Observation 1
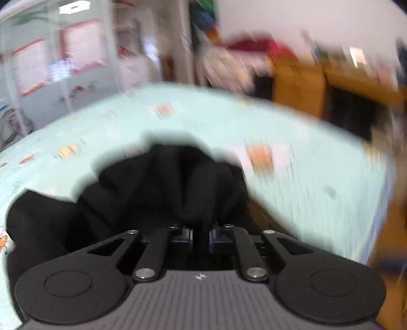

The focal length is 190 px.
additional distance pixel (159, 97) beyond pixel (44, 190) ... 63.0 cm
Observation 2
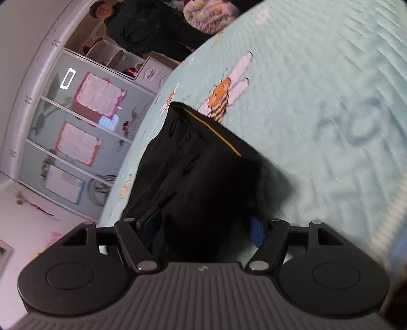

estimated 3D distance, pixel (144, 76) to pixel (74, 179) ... 164.7 cm
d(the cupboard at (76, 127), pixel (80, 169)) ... 56.9 cm
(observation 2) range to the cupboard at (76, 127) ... 197.8 cm
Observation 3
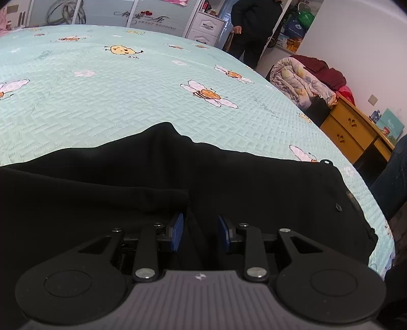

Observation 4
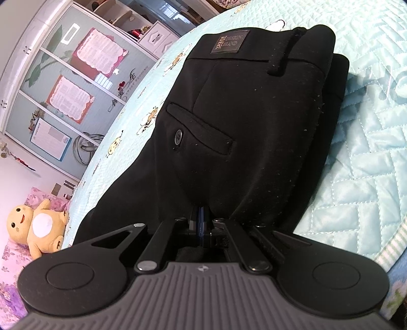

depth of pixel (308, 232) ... 10.5 cm
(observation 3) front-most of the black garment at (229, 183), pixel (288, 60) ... the black garment at (229, 183)
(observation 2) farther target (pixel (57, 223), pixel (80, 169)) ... pixel (80, 169)
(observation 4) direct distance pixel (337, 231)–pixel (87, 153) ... 272.5 cm
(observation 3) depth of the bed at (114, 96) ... 29.5 cm
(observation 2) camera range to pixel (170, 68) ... 236.6 cm
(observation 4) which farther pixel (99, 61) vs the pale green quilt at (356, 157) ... pixel (99, 61)
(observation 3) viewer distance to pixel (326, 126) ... 118.0 cm
